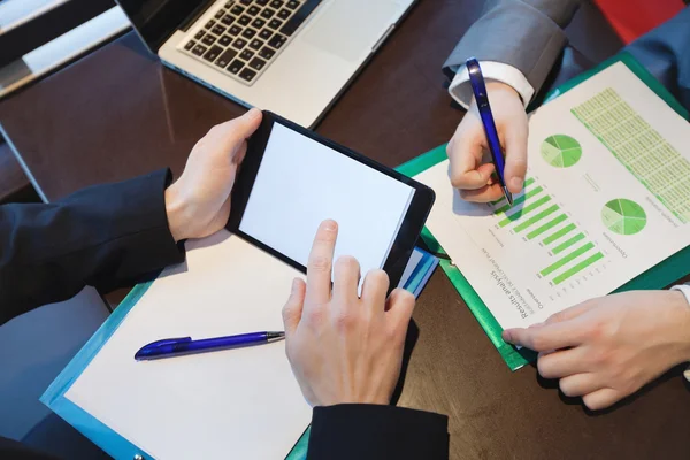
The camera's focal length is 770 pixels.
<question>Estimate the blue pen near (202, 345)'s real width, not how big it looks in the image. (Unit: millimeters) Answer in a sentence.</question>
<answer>The true width of the blue pen near (202, 345) is 12 mm.</answer>
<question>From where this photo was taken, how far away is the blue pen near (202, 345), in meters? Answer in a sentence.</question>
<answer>The distance between the lens and the blue pen near (202, 345) is 0.720 m.</answer>
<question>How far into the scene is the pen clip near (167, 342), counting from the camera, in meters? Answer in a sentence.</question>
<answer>The pen clip near (167, 342) has a depth from the camera of 0.723 m.</answer>
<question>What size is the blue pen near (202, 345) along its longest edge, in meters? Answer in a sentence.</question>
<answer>Measured end to end, the blue pen near (202, 345) is approximately 0.142 m.</answer>
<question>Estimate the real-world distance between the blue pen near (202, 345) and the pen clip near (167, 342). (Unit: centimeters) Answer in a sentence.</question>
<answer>As the crow flies, the blue pen near (202, 345) to the pen clip near (167, 342) is 3.4 cm.</answer>
